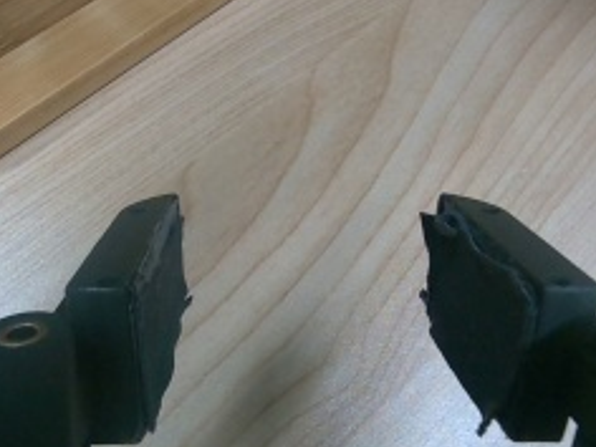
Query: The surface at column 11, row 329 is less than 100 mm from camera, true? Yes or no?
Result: Yes.
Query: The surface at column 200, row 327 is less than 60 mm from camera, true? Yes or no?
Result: No.
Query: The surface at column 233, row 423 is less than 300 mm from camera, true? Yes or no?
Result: Yes.
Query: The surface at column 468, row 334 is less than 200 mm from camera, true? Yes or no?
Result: Yes.
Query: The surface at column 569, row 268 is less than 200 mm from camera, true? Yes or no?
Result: Yes.
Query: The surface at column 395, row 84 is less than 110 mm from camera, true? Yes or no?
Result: No.
